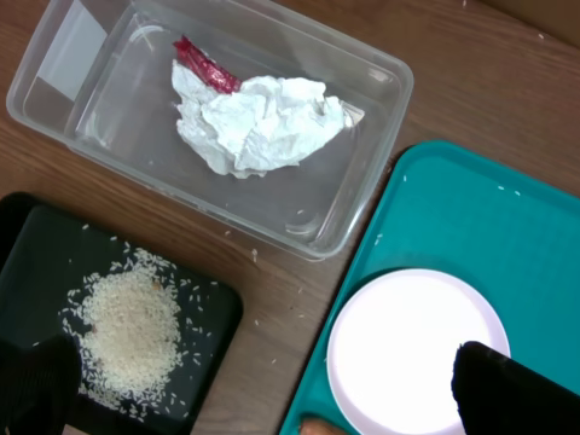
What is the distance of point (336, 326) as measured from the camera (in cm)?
40.9

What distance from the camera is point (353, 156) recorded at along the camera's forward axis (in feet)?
1.43

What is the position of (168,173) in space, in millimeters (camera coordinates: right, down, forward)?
(-133, -48, 422)

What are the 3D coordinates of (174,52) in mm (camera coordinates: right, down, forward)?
(-129, -183, 429)

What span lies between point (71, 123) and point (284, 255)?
26.9 cm

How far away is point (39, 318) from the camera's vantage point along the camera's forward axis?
0.40 meters

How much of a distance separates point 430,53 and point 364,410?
39.9cm

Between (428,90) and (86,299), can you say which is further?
(428,90)

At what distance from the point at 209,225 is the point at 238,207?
3.8cm

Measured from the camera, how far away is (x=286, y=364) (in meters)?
0.42

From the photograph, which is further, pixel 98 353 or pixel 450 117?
pixel 450 117

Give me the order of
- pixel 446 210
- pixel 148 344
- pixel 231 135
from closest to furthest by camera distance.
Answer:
pixel 231 135
pixel 148 344
pixel 446 210

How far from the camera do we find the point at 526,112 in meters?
0.45

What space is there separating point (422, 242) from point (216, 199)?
227 millimetres

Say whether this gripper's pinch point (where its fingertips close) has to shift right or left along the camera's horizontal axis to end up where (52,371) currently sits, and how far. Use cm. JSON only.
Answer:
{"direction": "left", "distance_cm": 4.5}

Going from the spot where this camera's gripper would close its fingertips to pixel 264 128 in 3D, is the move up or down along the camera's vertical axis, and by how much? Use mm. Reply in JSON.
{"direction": "up", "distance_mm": 122}

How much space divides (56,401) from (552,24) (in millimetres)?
562

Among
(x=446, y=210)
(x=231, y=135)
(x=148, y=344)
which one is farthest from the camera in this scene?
(x=446, y=210)

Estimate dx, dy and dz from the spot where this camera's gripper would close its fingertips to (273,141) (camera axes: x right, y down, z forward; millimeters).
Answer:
(-11, -109, 299)

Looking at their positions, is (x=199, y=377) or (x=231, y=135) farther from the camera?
(x=199, y=377)

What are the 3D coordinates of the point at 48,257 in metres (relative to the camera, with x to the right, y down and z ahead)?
(-0.261, 0.044, 0.408)

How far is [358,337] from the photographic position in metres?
0.42

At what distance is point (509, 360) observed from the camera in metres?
0.08

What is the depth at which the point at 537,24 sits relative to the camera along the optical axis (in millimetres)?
459

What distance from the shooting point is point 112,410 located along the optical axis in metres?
0.40

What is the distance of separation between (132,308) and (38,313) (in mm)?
102

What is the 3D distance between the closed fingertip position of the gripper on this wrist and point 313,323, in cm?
33.9
